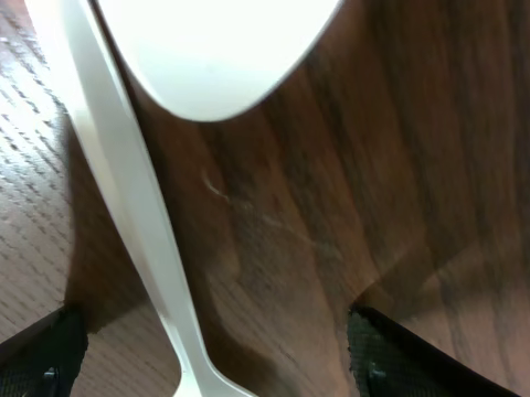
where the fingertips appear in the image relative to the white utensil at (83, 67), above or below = Below.
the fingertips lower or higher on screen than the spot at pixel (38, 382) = Higher.
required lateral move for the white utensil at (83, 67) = Left.
